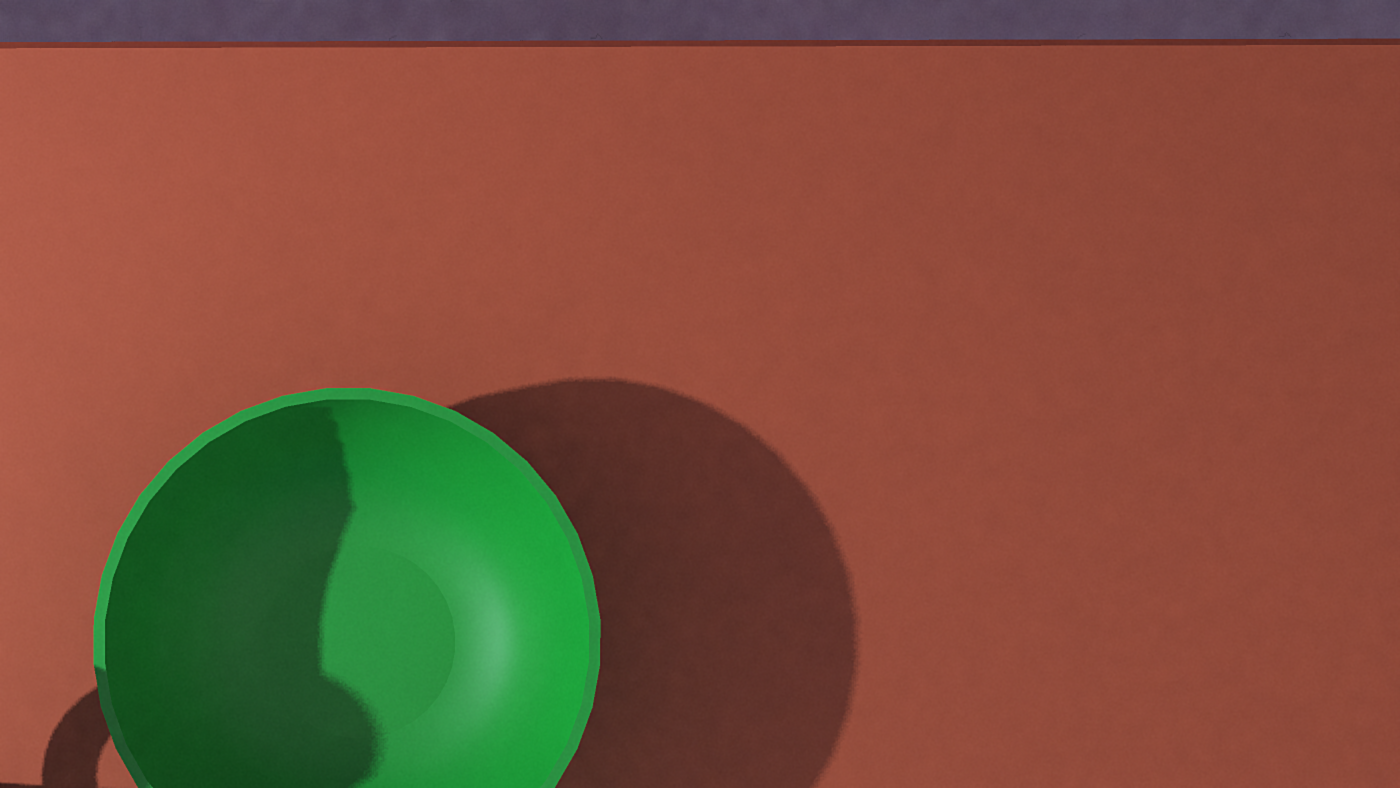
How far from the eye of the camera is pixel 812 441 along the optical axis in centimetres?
135.2

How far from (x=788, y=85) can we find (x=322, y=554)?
18.1cm

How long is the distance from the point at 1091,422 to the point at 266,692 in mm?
236

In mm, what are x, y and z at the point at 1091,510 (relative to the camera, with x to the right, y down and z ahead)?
(107, 32, 1351)

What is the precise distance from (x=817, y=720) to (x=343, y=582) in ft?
0.441

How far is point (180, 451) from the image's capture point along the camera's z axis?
51.30 inches

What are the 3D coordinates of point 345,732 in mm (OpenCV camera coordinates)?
(-96, 92, 1344)

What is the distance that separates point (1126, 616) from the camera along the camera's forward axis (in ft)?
4.426

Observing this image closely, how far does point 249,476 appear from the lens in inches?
52.44

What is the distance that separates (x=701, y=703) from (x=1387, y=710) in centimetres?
18.7

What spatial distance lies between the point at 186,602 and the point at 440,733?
0.077 meters

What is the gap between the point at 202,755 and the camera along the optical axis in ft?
4.363

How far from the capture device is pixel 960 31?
6.838 feet

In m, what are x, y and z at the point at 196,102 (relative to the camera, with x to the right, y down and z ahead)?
(-0.138, -0.080, 1.358)

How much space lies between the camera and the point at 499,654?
4.405 ft

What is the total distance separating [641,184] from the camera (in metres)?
1.356

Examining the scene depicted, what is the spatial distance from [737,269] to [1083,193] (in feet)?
0.318

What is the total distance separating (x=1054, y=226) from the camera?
4.446ft
